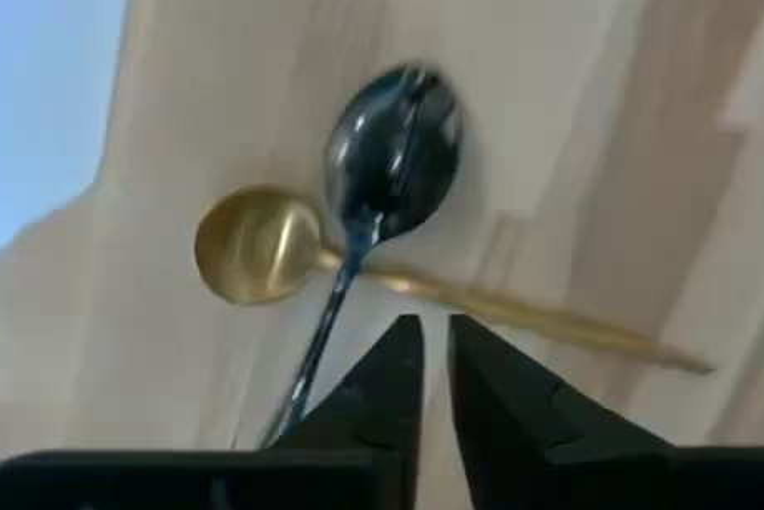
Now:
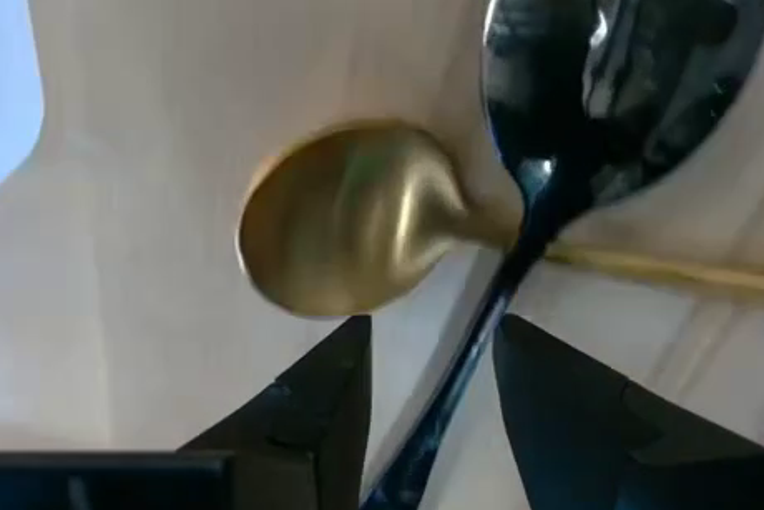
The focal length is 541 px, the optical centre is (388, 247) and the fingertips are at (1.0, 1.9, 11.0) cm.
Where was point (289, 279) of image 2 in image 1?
[222, 280]
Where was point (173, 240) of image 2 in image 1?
[151, 249]
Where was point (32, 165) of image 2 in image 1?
[81, 198]
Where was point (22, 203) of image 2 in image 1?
[65, 222]
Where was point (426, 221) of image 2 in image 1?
[300, 250]
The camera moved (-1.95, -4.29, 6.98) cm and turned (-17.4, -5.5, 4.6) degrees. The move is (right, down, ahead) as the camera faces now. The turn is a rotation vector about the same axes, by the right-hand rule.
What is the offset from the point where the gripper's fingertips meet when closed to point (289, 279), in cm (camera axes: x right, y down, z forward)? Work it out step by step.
Match in image 1: (222, 280)
Lens distortion: small
With the camera's turn undone = (222, 280) rotated by (17.4, 5.5, -4.6) degrees = (271, 126)
Parallax in y = 126 - 279 = -153 px
Pixels from centre = 126 - 247 = -121 px
Depth = (focal length * move down - pixels from centre * move ahead) / parallax = (541 * (-4.29) - (-121) * 6.98) / (-153) = (-2320.89 - (-844.58)) / (-153) = -1476.31 / (-153) = 9.6 cm
Right of the camera = (x - centre x) * depth / focal length = (289 - 388) * 9.6 / 541 = -1.8 cm
Down from the camera = (y - centre y) * depth / focal length = (279 - 247) * 9.6 / 541 = 0.6 cm
From the fingertips = (right, down, depth) - fingertips = (-1.8, 0.6, 9.6) - (1.0, 1.9, 11.0) = (-2.8, -1.3, -1.4) cm
Would closing now pinch that exact spot? maybe
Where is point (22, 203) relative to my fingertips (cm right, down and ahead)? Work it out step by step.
Match in image 1: (65, 222)
Lens distortion: small
With the camera's turn undone = (65, 222) rotated by (17.4, 5.5, -4.6) degrees = (110, 81)
Parallax in y = 81 - 203 = -122 px
Pixels from centre = 81 - 247 = -166 px
Depth = (focal length * move down - pixels from centre * move ahead) / parallax = (541 * (-4.29) - (-166) * 6.98) / (-122) = (-2320.89 - (-1158.68)) / (-122) = -1162.21 / (-122) = 9.5 cm
Right of the camera = (x - centre x) * depth / focal length = (22 - 388) * 9.5 / 541 = -6.4 cm
Down from the camera = (y - centre y) * depth / focal length = (203 - 247) * 9.5 / 541 = -0.8 cm
From the fingertips = (right, down, depth) - fingertips = (-6.4, -0.8, 9.5) - (1.0, 1.9, 11.0) = (-7.4, -2.7, -1.5) cm
Would closing now pinch that exact spot? no
